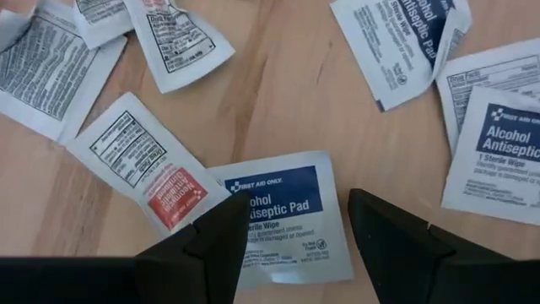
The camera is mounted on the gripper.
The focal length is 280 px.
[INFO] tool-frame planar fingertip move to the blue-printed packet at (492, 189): Right 3 in, up 0 in.
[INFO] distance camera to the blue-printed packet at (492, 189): 4 in.
